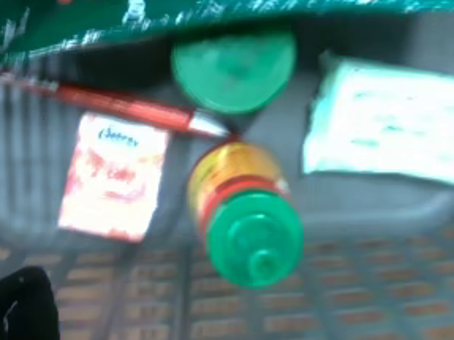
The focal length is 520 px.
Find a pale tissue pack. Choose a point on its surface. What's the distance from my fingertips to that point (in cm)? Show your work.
Where the fingertips would meet: pixel (300, 295), depth ≈ 9.5 cm
Pale tissue pack: pixel (393, 114), depth ≈ 34.9 cm
Forward = object depth - fingertip depth = 34.9 - 9.5 = 25.4 cm
Right of the fingertips ≈ 6.0 cm
Down from the fingertips ≈ -3.3 cm
Distance = sqrt(forward^2 + right^2 + down^2) = sqrt(25.4^2 + 6.0^2 + (-3.3)^2) = 26.3 cm
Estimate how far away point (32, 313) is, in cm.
8.8
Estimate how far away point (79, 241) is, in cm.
33.1
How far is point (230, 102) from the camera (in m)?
0.276
